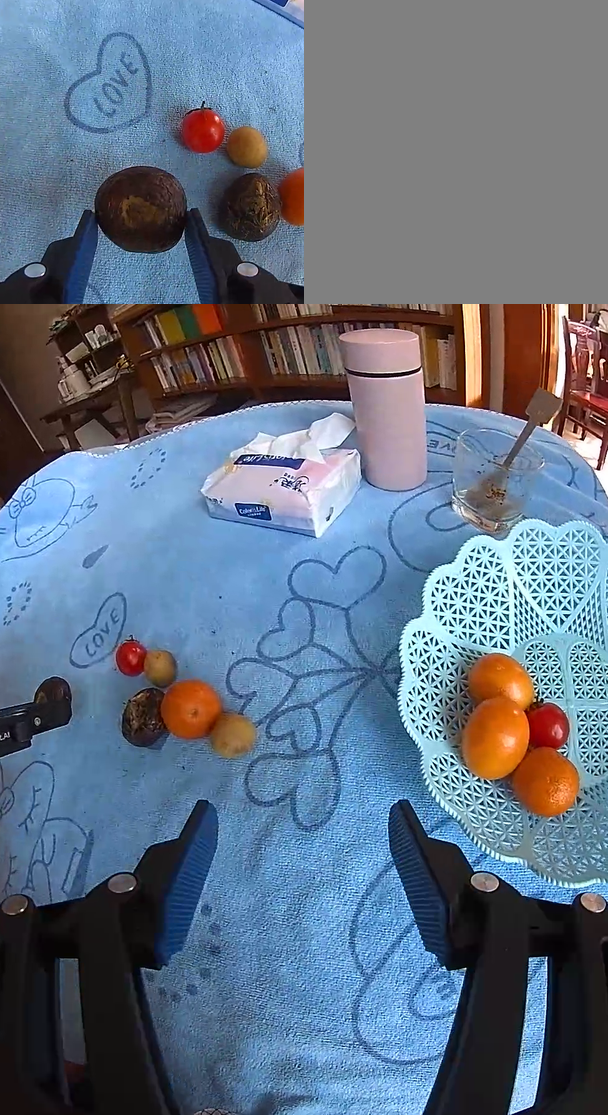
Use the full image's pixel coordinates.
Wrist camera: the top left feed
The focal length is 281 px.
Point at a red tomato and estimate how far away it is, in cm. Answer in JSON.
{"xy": [202, 131], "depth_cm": 16.4}
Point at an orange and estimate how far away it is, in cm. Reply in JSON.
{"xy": [303, 196], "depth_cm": 14.8}
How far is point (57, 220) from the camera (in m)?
0.151
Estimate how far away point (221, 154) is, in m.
0.180
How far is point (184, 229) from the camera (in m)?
0.119
